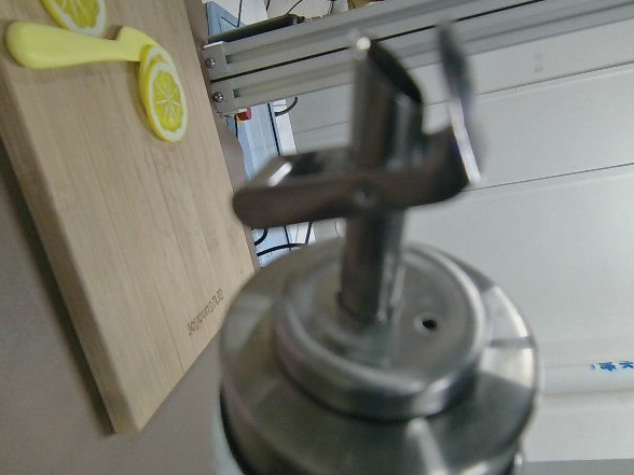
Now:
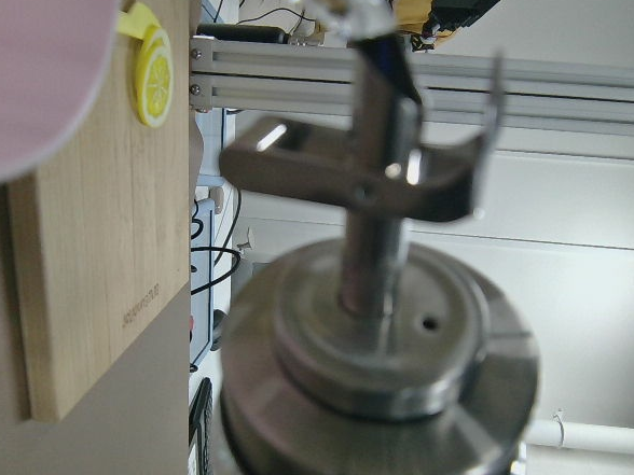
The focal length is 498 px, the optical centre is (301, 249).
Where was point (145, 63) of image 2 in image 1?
[146, 82]
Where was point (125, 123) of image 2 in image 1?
[142, 143]
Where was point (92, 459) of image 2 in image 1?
[192, 464]
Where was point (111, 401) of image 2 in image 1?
[200, 407]
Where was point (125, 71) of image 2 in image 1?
[129, 95]
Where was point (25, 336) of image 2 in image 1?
[88, 358]
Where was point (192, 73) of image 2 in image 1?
[211, 82]
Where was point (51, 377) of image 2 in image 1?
[120, 392]
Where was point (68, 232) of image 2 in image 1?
[104, 255]
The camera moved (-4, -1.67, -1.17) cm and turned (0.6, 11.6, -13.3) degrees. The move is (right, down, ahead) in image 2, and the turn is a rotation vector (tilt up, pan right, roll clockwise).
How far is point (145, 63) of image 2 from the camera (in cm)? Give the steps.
In image 1: (146, 82)
Lens distortion: small
With the camera's turn undone = (146, 82) rotated by (-0.6, -11.6, 13.3) degrees = (75, 29)
Shift in x = 75 − 145 = -70 px
Pixels from centre = 75 − 301 = -226 px
Depth = (focal length × move right − pixels from centre × move ahead) / shift = (498 × (-4) − (-226) × (-1.17)) / (-70) = (-1992 − 264.42) / (-70) = -2256.42 / (-70) = 32.2 cm
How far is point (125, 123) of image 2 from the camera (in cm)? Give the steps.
In image 1: (142, 143)
Lens distortion: small
With the camera's turn undone = (142, 143) rotated by (-0.6, -11.6, 13.3) degrees = (55, 91)
Shift in x = 55 − 125 = -70 px
Pixels from centre = 55 − 301 = -246 px
Depth = (focal length × move right − pixels from centre × move ahead) / shift = (498 × (-4) − (-246) × (-1.17)) / (-70) = (-1992 − 287.82) / (-70) = -2279.82 / (-70) = 32.6 cm
